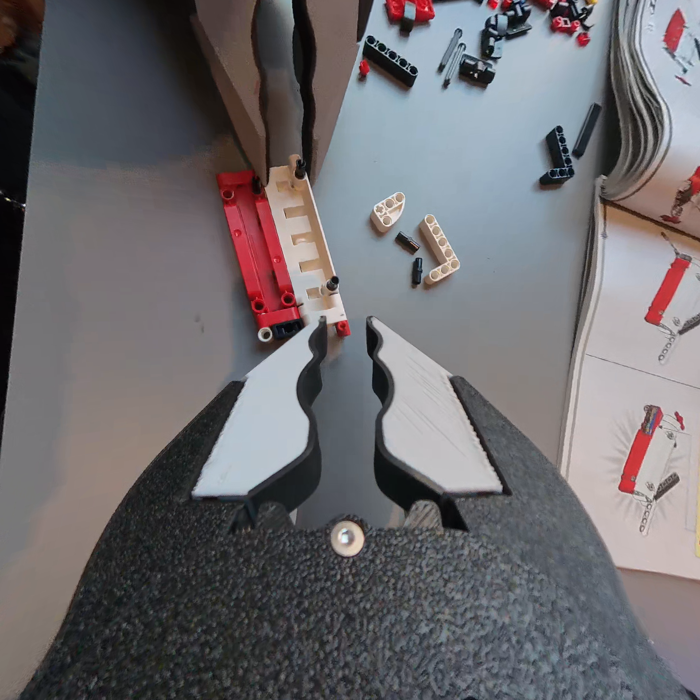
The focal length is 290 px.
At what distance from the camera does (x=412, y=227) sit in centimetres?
19.1

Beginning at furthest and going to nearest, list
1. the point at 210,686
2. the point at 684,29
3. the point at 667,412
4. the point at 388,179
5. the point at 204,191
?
the point at 684,29 → the point at 667,412 → the point at 388,179 → the point at 204,191 → the point at 210,686

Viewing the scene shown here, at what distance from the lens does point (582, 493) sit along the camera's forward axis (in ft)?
0.639

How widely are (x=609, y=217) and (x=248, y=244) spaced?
25.4cm

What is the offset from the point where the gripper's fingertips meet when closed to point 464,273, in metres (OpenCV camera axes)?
(0.076, -0.036, 0.042)

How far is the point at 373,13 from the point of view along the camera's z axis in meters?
0.198

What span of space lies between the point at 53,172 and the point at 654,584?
442mm

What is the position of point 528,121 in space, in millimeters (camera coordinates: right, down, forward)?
(132, -169, 217)

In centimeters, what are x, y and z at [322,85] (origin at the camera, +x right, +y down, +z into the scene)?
(-1.3, -12.4, 13.8)

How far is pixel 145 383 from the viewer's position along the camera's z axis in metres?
0.151

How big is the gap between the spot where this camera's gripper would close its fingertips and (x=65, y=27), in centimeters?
22.1

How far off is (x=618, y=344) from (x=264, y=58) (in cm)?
30.0

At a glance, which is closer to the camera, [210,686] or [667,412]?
[210,686]

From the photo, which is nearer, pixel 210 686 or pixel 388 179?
pixel 210 686

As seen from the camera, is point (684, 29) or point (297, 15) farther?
point (684, 29)

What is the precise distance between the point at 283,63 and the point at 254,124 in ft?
0.277

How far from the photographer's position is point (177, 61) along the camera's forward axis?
0.169 m

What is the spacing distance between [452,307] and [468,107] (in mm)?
146

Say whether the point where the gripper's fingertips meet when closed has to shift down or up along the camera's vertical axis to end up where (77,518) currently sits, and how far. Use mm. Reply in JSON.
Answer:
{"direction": "down", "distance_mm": 94}

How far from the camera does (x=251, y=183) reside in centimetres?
16.4

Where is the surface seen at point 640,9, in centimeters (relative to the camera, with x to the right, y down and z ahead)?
(22.4, -26.2, 22.6)

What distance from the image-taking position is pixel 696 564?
0.207 meters

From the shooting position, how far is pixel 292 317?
160mm

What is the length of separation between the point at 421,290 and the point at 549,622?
0.542 feet

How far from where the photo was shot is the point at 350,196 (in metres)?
0.183

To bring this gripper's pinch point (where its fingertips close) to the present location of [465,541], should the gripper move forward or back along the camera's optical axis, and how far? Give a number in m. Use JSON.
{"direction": "back", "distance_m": 0.102}

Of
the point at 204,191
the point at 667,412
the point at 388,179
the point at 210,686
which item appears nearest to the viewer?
the point at 210,686
